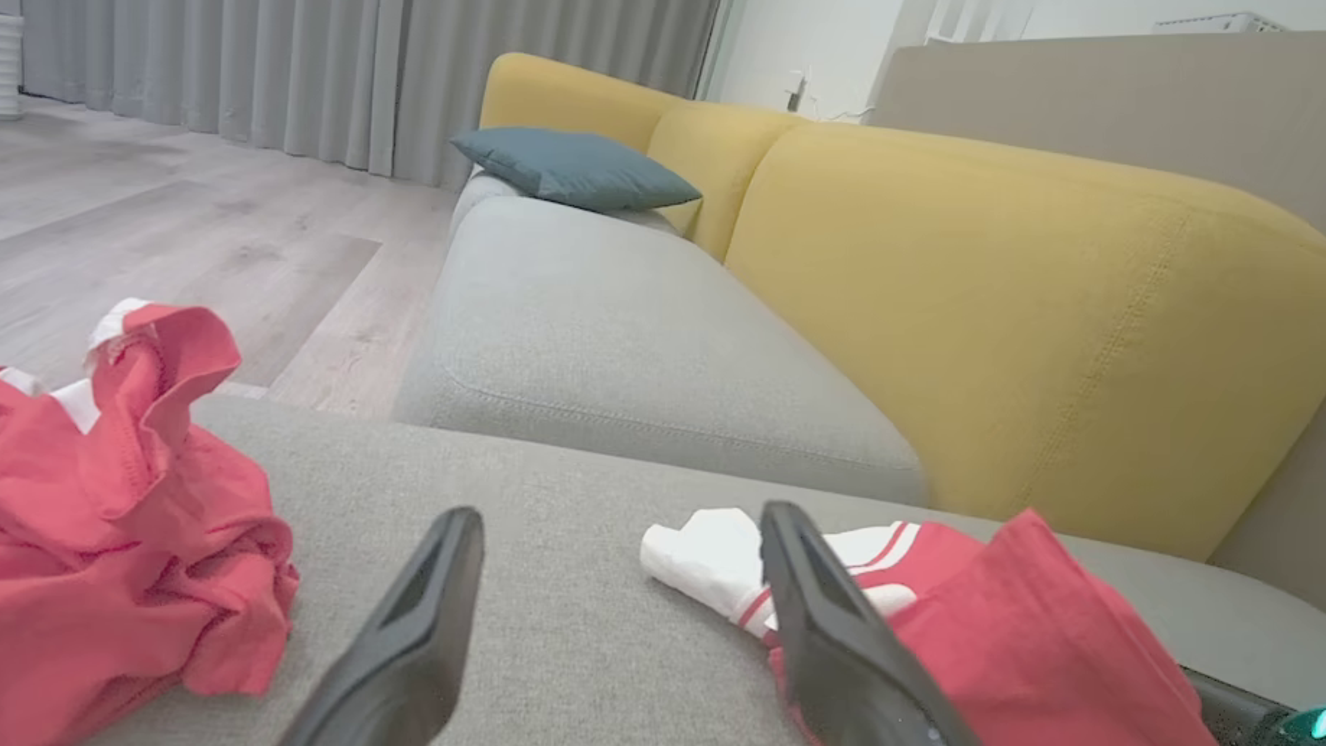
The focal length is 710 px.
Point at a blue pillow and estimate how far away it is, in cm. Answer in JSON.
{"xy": [574, 169], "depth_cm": 162.8}
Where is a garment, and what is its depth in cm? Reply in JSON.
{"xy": [3, 605], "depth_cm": 17.9}
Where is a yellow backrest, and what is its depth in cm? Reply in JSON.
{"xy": [1081, 313], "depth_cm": 65.9}
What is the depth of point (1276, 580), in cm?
72.8
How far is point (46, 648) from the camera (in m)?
0.189
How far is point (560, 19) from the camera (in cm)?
325.6
